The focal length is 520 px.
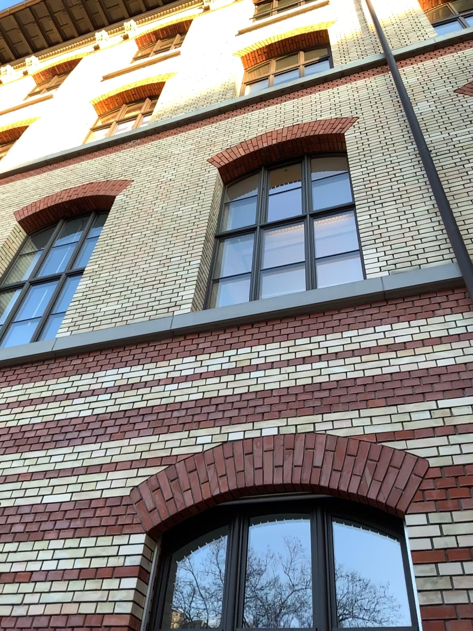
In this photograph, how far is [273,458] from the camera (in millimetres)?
3656

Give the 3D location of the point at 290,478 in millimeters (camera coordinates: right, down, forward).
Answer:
(373, 1139, 3541)

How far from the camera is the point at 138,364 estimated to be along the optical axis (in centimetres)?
482

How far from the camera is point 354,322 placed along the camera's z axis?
4.31 meters

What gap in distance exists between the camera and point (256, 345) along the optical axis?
4.49 m

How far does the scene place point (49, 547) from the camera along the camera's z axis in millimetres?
3717

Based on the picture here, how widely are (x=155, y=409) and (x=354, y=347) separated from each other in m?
1.70

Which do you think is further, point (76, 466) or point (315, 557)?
point (76, 466)

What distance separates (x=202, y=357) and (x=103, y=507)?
1.45m

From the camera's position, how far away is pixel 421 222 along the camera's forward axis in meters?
4.95

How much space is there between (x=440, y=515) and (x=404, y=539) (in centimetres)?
29

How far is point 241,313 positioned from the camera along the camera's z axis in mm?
4750

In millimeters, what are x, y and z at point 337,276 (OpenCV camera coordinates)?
(944, -309, 4855)

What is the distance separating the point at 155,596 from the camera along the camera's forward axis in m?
3.59

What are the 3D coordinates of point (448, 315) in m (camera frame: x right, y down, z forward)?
(1.61, 0.05, 3.96)

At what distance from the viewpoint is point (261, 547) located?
181 inches

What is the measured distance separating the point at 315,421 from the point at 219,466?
0.76m

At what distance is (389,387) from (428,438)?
496 millimetres

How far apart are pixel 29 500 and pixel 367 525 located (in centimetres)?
256
